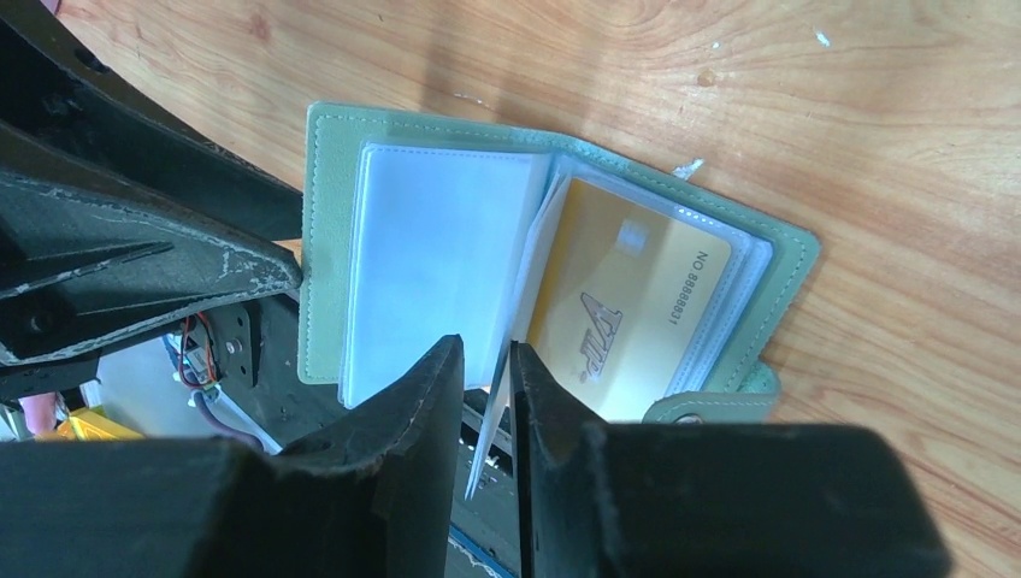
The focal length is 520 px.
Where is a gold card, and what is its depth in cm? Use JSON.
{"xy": [636, 265], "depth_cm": 16.0}
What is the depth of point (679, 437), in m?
0.03
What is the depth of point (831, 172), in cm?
13.0
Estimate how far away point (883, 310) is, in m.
0.13
